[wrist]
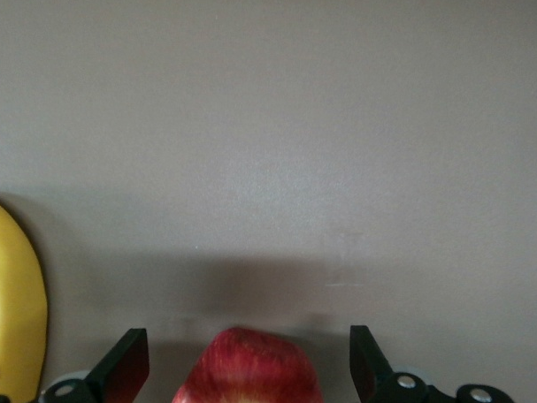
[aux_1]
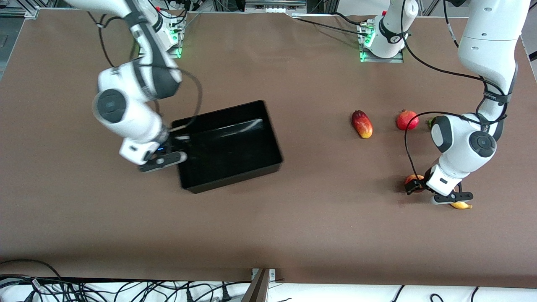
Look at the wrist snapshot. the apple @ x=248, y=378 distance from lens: 0.141 metres
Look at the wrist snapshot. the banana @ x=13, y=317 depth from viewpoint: 0.164 metres
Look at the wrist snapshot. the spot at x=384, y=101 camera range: 0.201 metres
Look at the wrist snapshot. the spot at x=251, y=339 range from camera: 0.161 metres
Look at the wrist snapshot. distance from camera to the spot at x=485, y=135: 0.199 metres
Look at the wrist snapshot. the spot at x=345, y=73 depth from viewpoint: 0.202 metres
